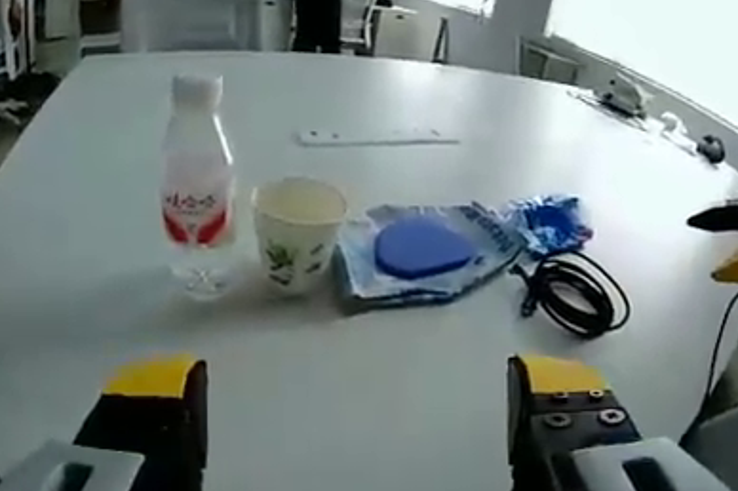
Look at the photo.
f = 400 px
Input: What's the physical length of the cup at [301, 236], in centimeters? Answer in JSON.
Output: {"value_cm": 9.3}
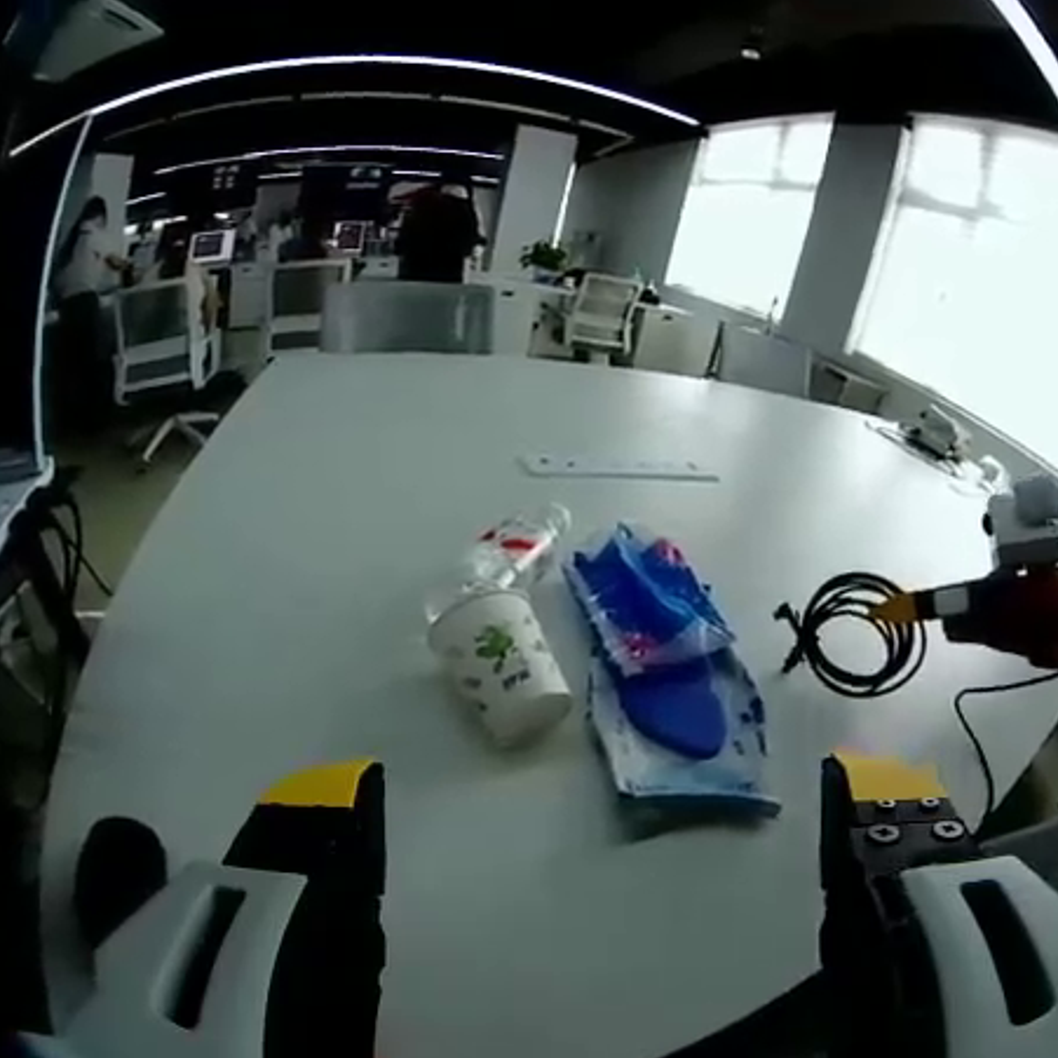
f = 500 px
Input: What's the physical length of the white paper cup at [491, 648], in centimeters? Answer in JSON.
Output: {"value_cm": 9.1}
